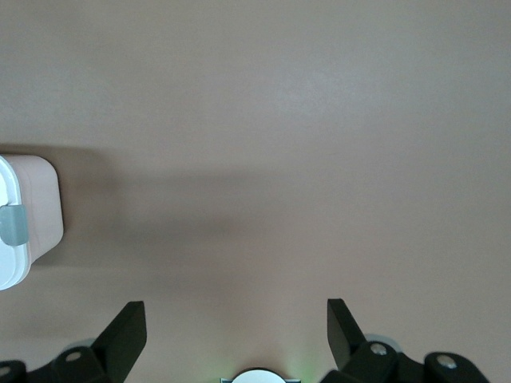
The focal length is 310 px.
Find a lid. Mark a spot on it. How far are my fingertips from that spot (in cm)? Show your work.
Where the fingertips would meet: at (237, 305), depth: about 16.4 cm
Lid: at (14, 262), depth: about 50.2 cm
Forward = object depth - fingertip depth = 50.2 - 16.4 = 33.8 cm
Right of the fingertips: about -38.7 cm
Down from the fingertips: about 5.5 cm
Straight-line distance = sqrt(forward^2 + right^2 + down^2) = sqrt(33.8^2 + (-38.7)^2 + 5.5^2) = 51.7 cm
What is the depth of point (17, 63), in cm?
58.4
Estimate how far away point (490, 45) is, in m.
0.549
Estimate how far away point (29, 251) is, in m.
0.521
